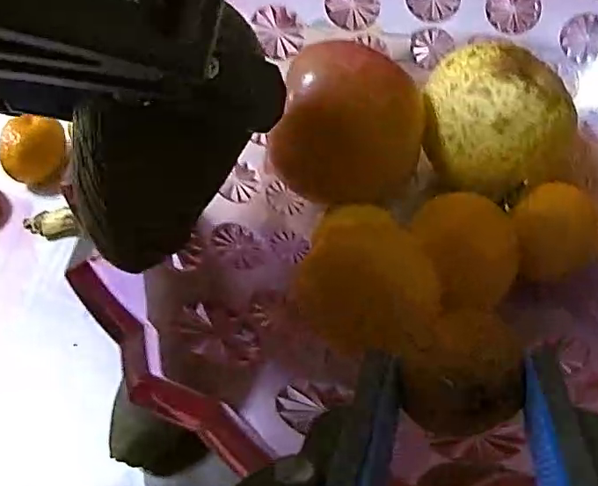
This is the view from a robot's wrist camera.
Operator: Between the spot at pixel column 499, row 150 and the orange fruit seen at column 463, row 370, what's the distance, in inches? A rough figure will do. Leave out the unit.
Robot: 4
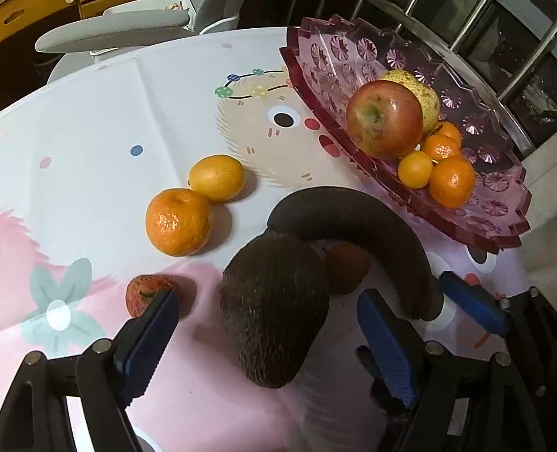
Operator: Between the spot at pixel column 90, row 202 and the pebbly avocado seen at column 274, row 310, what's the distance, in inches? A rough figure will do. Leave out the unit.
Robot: 6
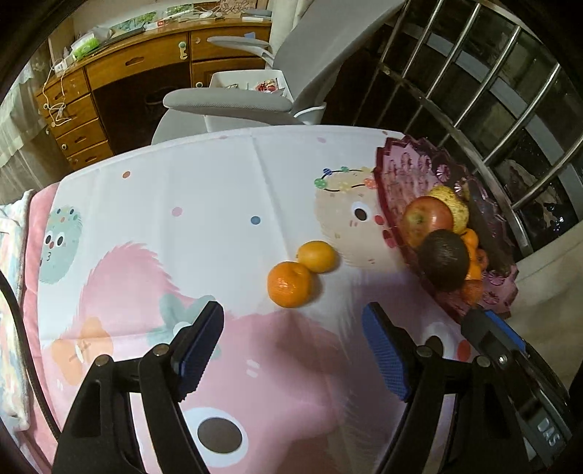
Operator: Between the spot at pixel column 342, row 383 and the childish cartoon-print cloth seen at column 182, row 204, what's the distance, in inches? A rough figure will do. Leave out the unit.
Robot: 10
